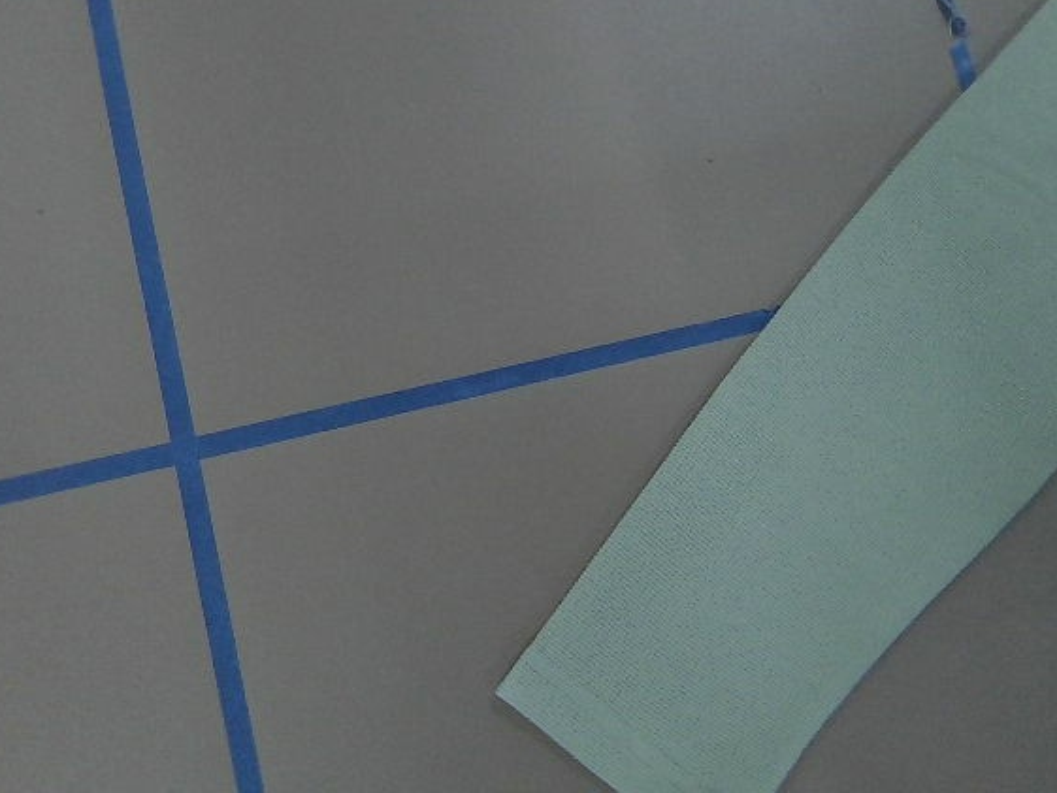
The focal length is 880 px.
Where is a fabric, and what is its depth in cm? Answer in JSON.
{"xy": [939, 360], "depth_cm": 41.7}
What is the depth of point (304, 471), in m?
0.38
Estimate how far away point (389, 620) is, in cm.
37.1
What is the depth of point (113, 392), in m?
0.37
